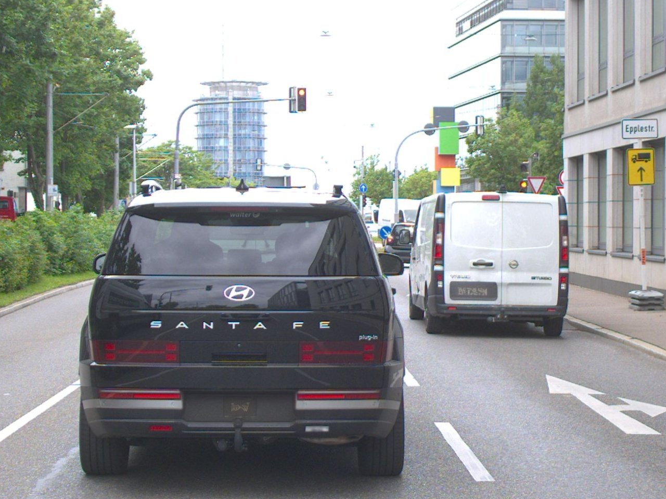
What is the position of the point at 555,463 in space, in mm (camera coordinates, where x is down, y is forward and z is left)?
(1365, 11450, -1425)

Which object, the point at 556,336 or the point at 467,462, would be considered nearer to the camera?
the point at 467,462

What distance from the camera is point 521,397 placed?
626 inches

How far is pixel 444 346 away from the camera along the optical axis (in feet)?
72.7

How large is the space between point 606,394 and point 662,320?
10.5 m

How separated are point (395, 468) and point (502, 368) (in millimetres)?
8968

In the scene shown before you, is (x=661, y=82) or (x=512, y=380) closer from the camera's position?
(x=512, y=380)

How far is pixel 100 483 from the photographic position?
32.9 feet

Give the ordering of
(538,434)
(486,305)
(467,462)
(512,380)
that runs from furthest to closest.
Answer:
(486,305) → (512,380) → (538,434) → (467,462)

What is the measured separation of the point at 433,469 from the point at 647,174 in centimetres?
1837

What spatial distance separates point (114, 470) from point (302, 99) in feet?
190

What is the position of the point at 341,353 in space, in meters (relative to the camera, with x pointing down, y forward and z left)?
(0.53, 9.21, -0.04)

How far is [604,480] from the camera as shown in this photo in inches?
423

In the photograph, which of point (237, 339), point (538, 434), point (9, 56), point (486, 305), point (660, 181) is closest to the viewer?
point (237, 339)

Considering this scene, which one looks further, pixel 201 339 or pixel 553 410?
pixel 553 410

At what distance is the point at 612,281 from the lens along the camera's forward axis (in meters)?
35.7

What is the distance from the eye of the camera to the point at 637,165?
34.1m

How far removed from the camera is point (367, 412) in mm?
9333

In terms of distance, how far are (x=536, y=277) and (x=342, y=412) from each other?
563 inches

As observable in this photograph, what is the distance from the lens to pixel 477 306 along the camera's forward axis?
2327 cm

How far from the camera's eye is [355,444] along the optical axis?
931cm

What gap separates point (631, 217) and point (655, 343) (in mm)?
12107

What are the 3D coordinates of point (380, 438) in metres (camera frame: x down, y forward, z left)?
(0.98, 9.31, -0.25)
